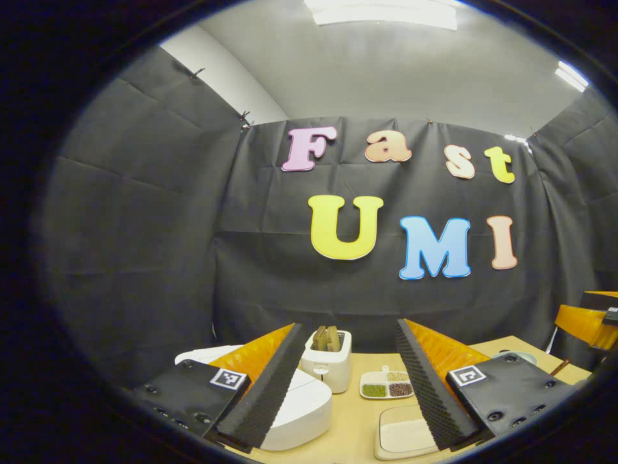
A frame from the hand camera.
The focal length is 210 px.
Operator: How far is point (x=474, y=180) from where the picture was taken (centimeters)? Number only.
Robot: 79.4
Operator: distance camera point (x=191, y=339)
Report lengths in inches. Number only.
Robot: 32.3
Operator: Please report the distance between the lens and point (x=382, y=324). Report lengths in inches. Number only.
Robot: 32.0
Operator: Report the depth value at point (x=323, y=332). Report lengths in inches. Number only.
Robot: 24.6
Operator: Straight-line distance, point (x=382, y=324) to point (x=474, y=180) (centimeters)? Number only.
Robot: 96.9
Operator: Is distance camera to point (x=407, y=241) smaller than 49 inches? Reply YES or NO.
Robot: YES
